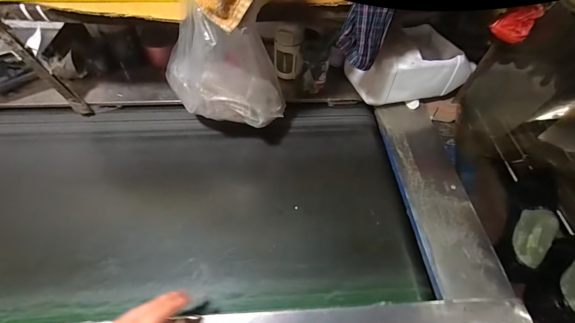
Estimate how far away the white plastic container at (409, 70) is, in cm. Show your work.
Endpoints: (344, 65), (476, 65)
Physical size ≈ 32.6 cm
Size in the image = 476 - 344 = 132 px
Focal length ≈ 300 px
Depth = focal length * physical size / size in the image = 300 * 32.6 / 132 = 74.1 cm
